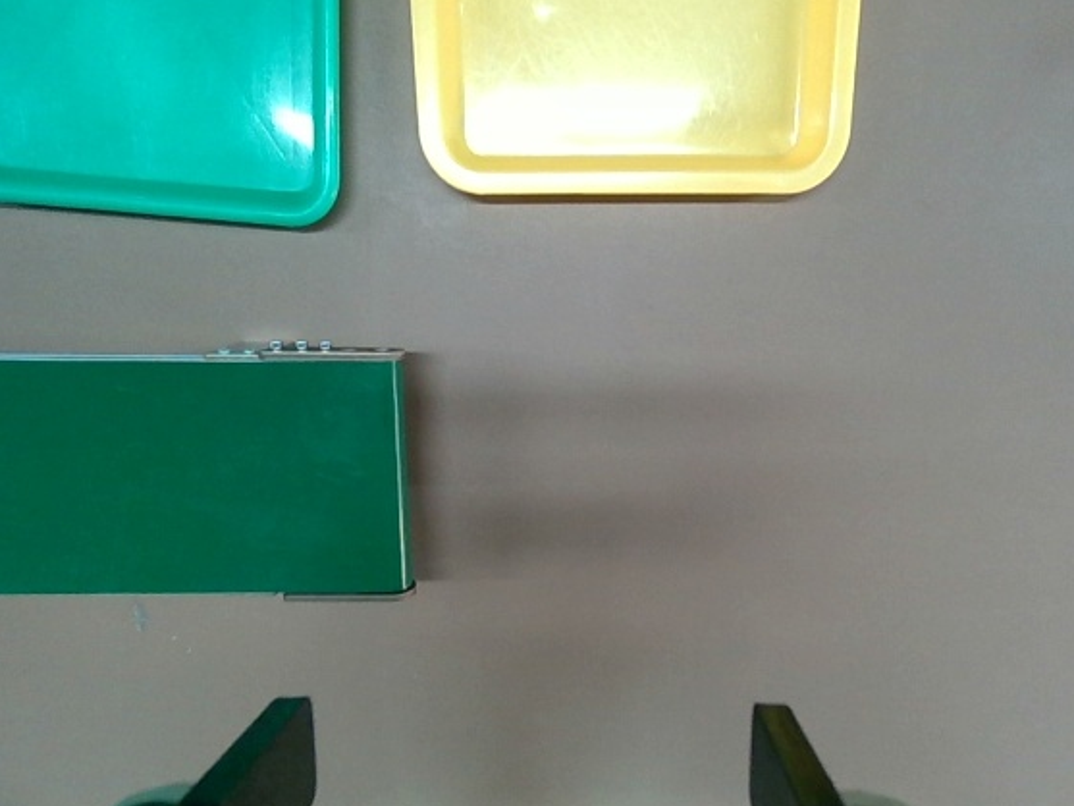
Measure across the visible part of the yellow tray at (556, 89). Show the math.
Real size ≈ 26.4 cm
Edge pixels: (417, 89), (851, 89)
Size in pixels = 851 - 417 = 434 px
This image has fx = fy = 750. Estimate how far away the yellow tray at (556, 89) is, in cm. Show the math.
Depth = focal length × real size / size in pixels = 750 × 26.4 / 434 = 45.6 cm
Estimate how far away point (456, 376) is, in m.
0.512
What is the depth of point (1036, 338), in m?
0.522
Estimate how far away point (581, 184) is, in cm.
46.4
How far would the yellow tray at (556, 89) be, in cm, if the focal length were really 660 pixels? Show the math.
Depth = focal length × real size / size in pixels = 660 × 26.4 / 434 = 40.1 cm
